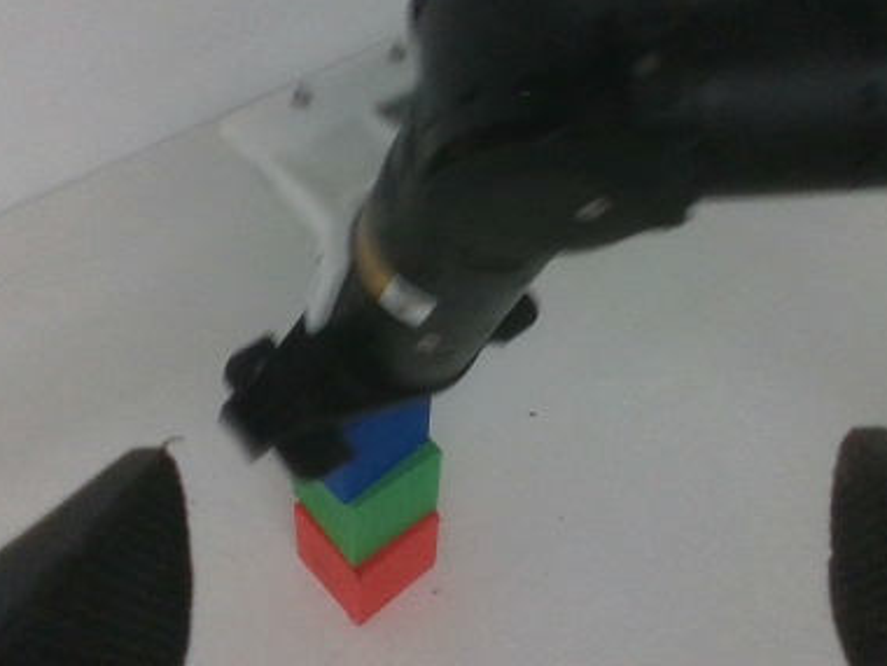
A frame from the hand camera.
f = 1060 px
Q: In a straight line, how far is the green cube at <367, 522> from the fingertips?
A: approx. 35.6 centimeters
